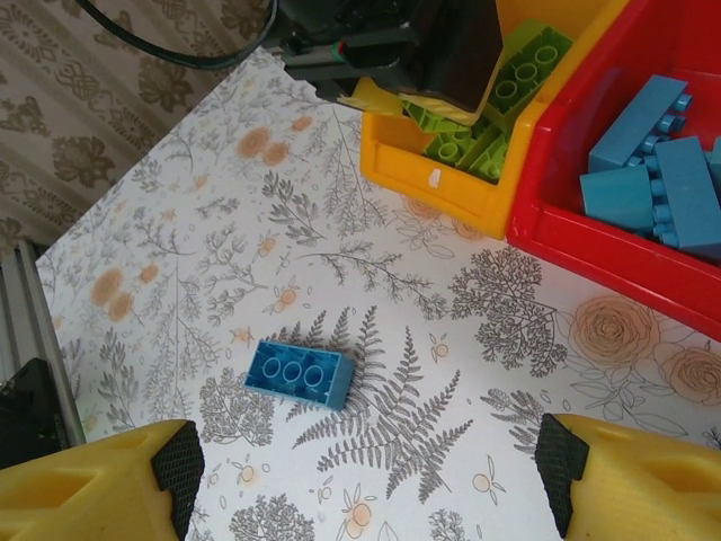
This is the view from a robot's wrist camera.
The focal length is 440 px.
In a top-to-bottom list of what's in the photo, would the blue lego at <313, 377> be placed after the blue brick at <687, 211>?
yes
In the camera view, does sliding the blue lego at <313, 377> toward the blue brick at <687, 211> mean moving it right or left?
right
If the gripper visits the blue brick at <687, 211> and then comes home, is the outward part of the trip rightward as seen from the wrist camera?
yes
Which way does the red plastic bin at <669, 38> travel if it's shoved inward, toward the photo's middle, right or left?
left
